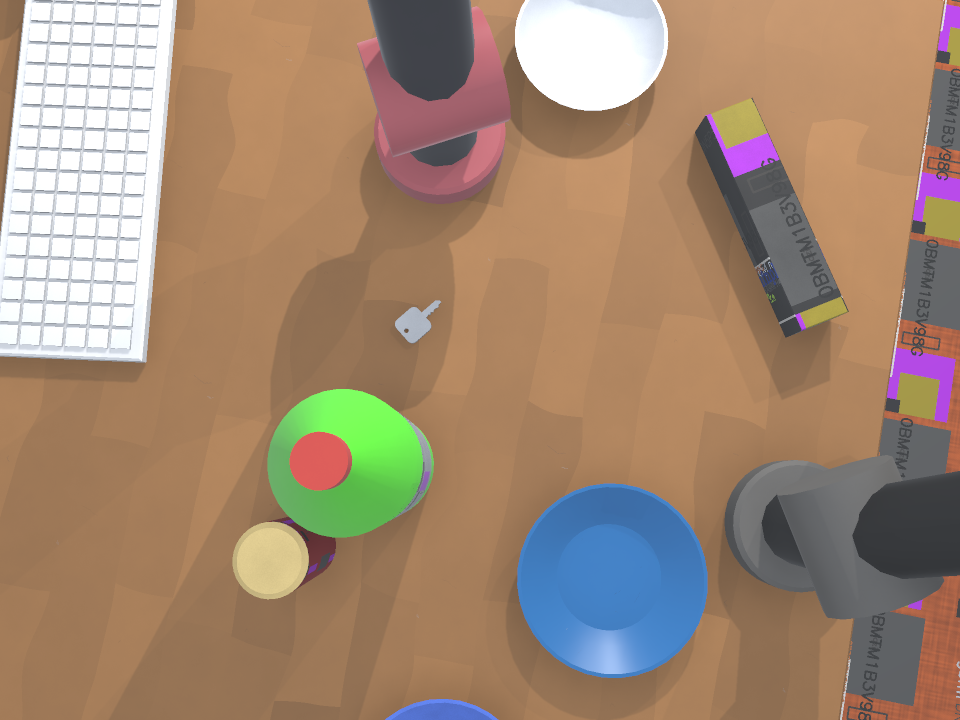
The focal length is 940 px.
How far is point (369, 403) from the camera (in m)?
0.550
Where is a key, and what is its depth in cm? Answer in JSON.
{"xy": [415, 322], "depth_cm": 79.8}
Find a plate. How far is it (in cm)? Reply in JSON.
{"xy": [612, 580], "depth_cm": 77.2}
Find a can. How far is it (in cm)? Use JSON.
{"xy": [280, 558], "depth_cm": 64.6}
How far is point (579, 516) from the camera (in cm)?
77.2
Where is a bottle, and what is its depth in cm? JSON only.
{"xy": [347, 463], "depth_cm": 47.8}
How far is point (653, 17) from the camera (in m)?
0.811
